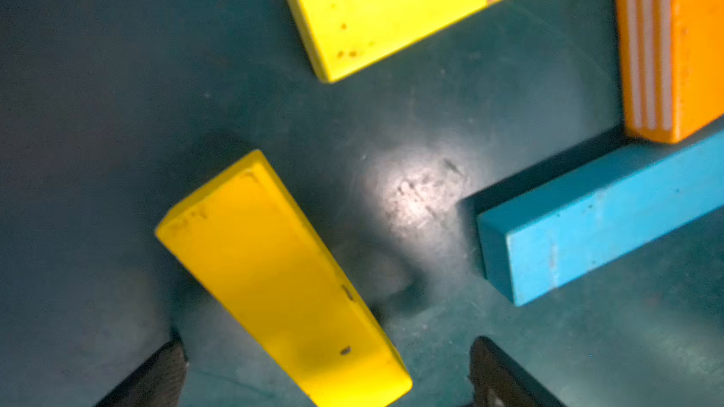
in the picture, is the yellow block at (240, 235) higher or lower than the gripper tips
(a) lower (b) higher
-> (b)
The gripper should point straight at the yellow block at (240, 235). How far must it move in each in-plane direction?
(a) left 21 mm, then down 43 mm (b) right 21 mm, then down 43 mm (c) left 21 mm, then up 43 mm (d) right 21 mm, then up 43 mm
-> (c)
